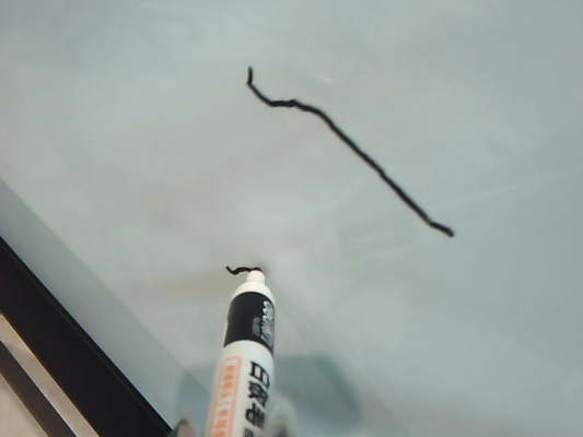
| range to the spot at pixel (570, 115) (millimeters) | 98 |
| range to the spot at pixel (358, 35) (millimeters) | 121 |
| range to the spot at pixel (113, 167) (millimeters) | 235 |
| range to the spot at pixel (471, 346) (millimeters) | 135 |
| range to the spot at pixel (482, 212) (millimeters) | 118 |
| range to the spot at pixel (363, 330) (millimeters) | 161 |
